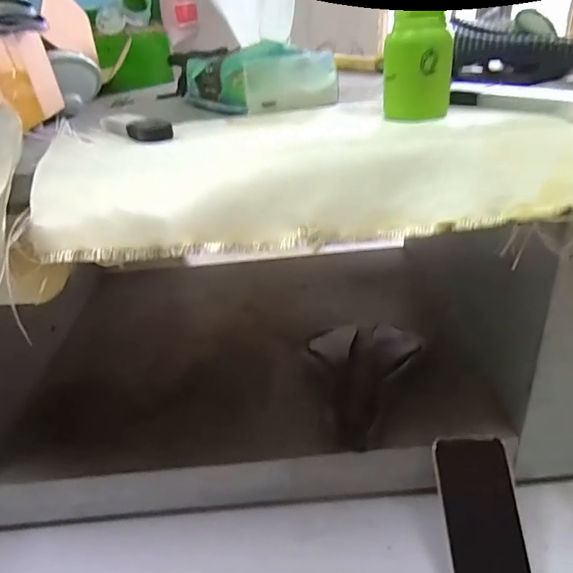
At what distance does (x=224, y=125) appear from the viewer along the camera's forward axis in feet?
1.28

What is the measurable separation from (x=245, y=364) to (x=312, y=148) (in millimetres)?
402

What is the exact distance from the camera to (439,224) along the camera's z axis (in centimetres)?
31.1

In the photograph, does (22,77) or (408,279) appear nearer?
(22,77)

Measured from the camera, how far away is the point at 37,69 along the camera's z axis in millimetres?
458

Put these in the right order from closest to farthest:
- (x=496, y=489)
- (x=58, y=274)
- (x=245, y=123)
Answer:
(x=58, y=274)
(x=245, y=123)
(x=496, y=489)

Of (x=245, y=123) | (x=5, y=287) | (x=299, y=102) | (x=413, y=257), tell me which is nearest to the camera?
(x=5, y=287)

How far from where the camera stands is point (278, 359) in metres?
0.66

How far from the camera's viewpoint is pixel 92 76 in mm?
555

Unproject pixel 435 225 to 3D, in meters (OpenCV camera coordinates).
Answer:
(0.098, -0.040, 0.312)

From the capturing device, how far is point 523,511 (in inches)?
20.99

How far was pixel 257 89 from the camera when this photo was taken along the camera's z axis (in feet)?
1.37

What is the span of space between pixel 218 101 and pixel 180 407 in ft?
1.29

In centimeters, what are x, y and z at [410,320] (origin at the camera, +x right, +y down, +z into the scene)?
(18.5, 5.0, 70.9)

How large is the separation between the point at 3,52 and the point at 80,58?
0.14 meters

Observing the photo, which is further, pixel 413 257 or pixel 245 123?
pixel 413 257

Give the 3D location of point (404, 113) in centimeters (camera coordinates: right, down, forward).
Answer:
(8.9, -13.0, 35.6)

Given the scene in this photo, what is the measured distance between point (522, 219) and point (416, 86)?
0.409ft

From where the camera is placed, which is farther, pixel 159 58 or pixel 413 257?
pixel 413 257

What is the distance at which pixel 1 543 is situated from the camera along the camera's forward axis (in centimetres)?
54.6

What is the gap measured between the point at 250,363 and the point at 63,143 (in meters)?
0.40

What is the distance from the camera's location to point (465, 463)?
495mm

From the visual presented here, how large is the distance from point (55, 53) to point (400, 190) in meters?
0.42
